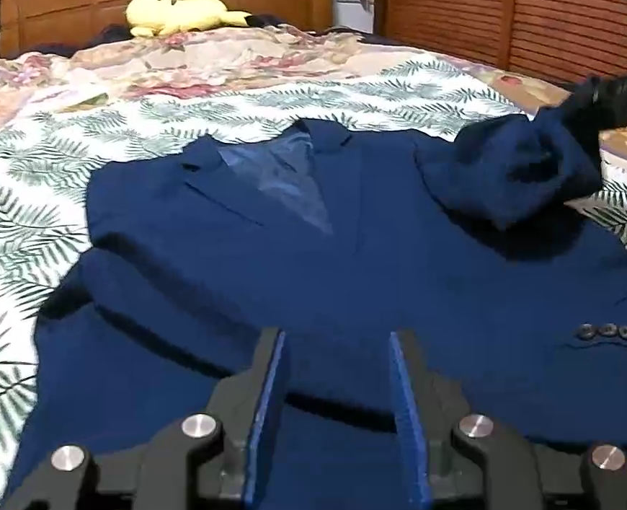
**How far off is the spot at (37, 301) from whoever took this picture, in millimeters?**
Measured from the camera, the spot at (37, 301) is 305 mm away.

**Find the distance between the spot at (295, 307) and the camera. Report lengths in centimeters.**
The distance between the lens and the spot at (295, 307) is 29.6 cm.

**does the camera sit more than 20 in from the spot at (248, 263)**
No

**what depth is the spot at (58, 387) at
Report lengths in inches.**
Along the camera's viewing axis, the spot at (58, 387) is 8.8 in out.

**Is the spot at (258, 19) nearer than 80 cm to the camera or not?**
No

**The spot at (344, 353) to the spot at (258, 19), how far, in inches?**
The distance separating the spot at (344, 353) and the spot at (258, 19) is roughly 61.5 in.

